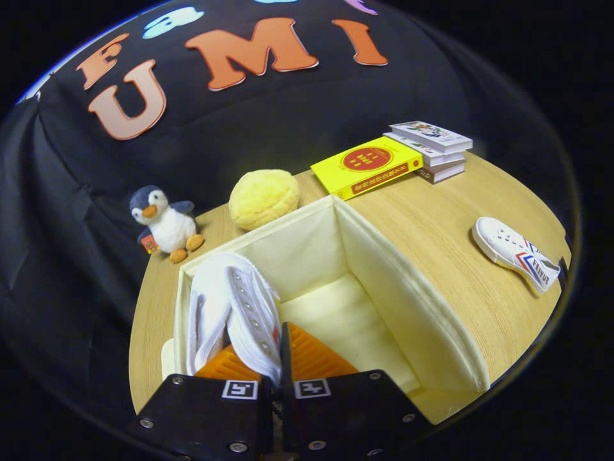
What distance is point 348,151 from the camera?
0.545 m

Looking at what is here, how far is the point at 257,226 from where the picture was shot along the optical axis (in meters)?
0.410

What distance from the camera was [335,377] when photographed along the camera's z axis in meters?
0.066

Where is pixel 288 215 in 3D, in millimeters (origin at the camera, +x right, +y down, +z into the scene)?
(-19, -18, 218)

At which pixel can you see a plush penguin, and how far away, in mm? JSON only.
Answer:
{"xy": [165, 223], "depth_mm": 402}

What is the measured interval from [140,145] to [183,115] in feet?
0.640

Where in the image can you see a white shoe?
(231, 307)

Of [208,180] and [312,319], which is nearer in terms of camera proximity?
[312,319]

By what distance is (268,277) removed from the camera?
0.255 metres

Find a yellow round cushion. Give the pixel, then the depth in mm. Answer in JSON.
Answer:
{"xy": [263, 197], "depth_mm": 389}

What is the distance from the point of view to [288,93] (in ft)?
1.661

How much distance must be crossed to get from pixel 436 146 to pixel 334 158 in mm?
293

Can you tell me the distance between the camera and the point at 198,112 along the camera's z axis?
47.5cm

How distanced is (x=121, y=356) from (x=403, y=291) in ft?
3.426

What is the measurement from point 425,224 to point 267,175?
332 millimetres

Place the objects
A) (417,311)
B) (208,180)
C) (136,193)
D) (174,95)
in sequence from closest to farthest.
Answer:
(417,311), (136,193), (174,95), (208,180)

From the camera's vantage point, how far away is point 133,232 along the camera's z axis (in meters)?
0.660

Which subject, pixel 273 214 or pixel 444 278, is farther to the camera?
pixel 273 214

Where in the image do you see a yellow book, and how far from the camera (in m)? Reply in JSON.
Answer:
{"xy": [367, 166], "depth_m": 0.462}

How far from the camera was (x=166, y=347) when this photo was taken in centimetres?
26.9

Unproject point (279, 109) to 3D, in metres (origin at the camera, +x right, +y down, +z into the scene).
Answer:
(-0.067, -0.426, 0.537)

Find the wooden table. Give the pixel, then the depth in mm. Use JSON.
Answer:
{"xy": [432, 230], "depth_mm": 346}

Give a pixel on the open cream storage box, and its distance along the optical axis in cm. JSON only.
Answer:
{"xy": [419, 320], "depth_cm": 13.1}
